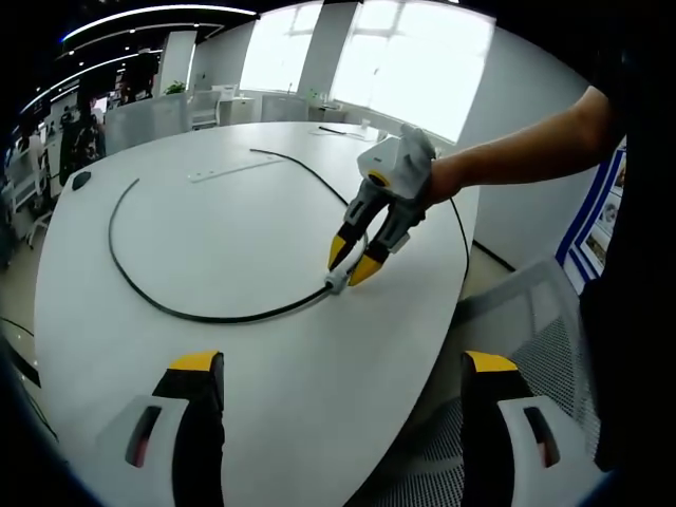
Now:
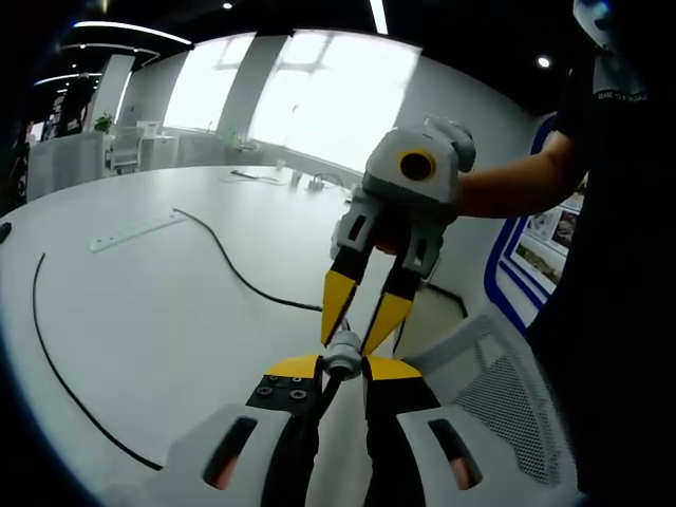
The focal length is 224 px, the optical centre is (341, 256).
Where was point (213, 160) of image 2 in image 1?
[297, 117]
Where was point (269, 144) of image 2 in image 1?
[353, 104]
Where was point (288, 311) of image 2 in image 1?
hidden
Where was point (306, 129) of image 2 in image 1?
[389, 92]
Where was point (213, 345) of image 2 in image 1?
[309, 251]
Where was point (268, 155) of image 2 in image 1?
[352, 115]
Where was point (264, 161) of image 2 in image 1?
[348, 119]
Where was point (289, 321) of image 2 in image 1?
hidden
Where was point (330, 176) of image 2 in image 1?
hidden
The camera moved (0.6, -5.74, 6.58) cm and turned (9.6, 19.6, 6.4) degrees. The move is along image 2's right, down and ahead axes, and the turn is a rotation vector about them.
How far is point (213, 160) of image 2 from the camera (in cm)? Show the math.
Same point in image 1: (297, 117)
Lens distortion: too large to triangulate
Depth by eye ≈ 172.9 cm
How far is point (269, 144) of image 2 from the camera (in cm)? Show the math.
Same point in image 1: (353, 104)
Lens distortion: too large to triangulate
Depth by eye ≈ 255.9 cm
